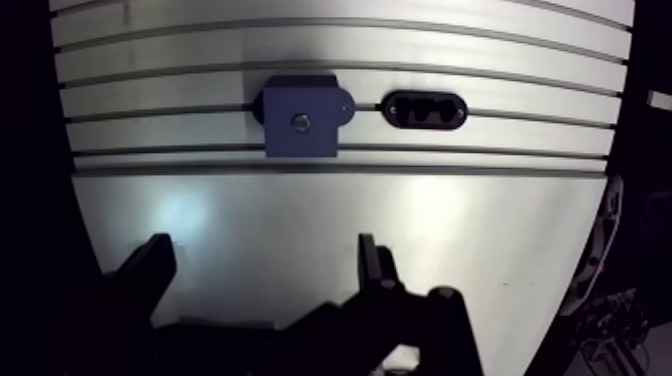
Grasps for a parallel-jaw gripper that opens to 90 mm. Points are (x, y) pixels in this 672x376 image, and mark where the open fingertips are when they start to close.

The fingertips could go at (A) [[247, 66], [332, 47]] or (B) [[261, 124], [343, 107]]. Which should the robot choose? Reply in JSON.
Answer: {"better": "B", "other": "misses"}

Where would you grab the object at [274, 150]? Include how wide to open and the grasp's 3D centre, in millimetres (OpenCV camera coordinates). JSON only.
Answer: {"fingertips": [[260, 115], [344, 114]], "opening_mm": 90, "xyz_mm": [-32, -89, 401]}

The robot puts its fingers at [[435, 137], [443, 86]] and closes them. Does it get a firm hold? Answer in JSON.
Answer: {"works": true}

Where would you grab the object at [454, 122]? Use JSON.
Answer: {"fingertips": [[433, 138], [435, 87]]}

